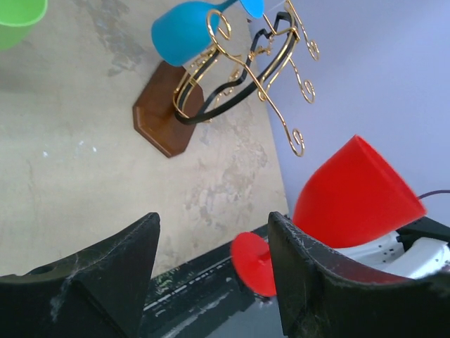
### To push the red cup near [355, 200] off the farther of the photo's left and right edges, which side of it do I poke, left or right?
right

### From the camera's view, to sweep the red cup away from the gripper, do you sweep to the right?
yes

